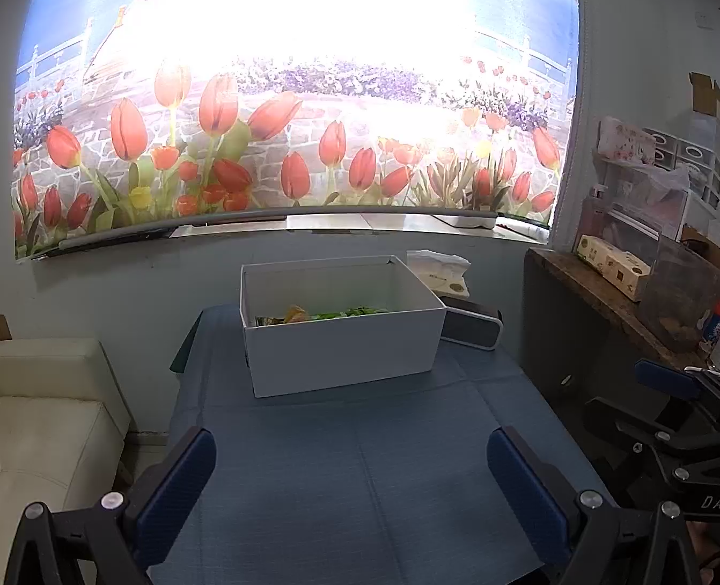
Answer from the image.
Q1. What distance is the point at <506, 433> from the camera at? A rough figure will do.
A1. 0.09 m

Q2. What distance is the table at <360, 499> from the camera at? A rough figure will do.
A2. 0.31 m

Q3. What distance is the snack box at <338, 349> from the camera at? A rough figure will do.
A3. 0.44 m

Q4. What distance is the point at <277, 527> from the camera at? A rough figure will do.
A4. 0.27 m

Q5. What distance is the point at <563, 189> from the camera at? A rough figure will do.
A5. 0.81 m

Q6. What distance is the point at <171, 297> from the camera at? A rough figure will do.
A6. 0.72 m

